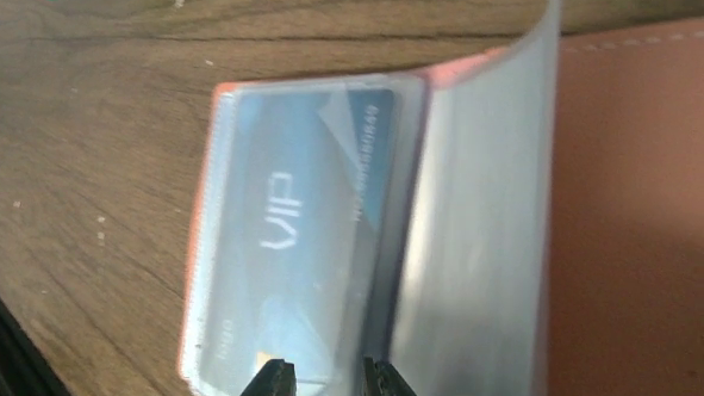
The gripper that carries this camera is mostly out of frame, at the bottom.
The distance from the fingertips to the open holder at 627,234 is 2.5 inches.
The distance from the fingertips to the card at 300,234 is 1.5 inches.
